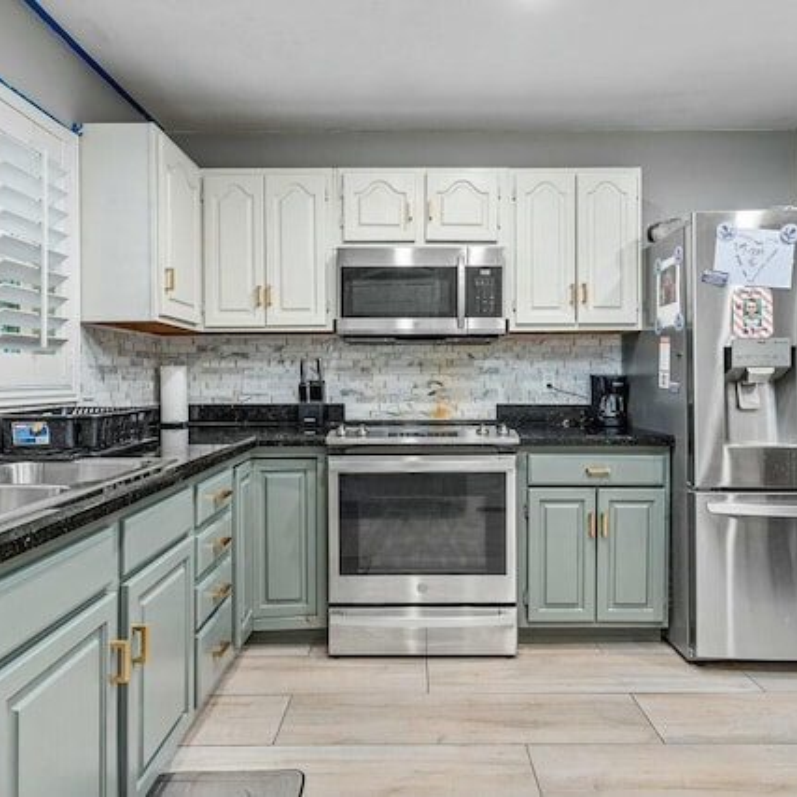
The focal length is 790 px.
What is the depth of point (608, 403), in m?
3.877
